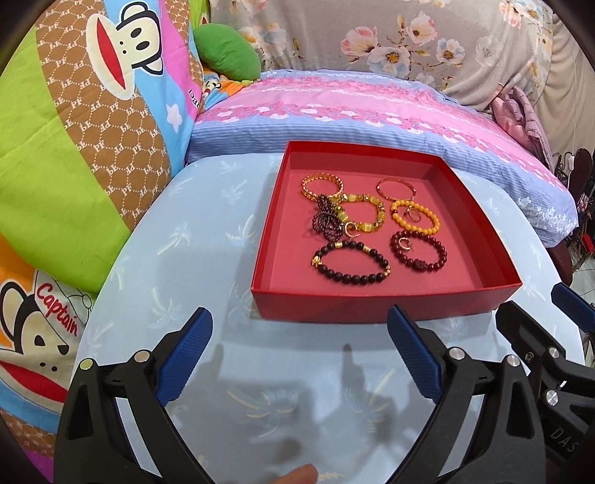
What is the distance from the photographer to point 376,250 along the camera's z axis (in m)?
0.220

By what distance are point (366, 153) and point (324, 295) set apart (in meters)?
0.246

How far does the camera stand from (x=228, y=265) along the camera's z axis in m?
0.219

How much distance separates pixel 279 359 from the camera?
0.159 metres

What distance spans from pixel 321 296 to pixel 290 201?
6.51 inches

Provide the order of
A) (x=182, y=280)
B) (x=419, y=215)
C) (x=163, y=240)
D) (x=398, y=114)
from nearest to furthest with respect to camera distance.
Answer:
1. (x=182, y=280)
2. (x=163, y=240)
3. (x=419, y=215)
4. (x=398, y=114)

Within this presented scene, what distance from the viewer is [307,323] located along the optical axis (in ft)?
0.587

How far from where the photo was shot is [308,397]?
0.138 m

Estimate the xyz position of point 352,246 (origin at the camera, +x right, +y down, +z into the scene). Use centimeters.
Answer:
(5.5, 0.5, 22.7)

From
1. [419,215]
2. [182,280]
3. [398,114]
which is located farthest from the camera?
[398,114]

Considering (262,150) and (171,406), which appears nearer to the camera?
(171,406)

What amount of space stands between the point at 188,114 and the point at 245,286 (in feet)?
1.330

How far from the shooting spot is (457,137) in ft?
1.371

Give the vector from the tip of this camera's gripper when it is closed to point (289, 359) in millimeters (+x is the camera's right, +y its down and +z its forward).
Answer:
(-6, 55, 28)

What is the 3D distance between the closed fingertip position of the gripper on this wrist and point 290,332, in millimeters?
57

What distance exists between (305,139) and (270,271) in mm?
302

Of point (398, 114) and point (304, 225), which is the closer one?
point (304, 225)

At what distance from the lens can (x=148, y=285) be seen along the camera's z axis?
0.200 metres

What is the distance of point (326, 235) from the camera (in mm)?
239

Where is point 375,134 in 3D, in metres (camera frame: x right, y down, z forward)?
(0.148, -0.204, 0.386)

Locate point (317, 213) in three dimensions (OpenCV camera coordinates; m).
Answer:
(0.023, -0.033, 0.259)

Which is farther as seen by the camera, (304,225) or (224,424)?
(304,225)

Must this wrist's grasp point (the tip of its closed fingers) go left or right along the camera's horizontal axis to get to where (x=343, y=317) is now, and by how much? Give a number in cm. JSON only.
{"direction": "right", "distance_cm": 3.5}

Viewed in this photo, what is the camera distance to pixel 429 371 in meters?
0.063

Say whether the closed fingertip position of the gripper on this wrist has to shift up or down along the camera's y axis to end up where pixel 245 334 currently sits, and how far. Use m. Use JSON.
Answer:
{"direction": "down", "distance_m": 0.040}

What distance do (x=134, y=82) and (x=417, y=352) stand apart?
0.442 meters

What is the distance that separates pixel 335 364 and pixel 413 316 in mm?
75
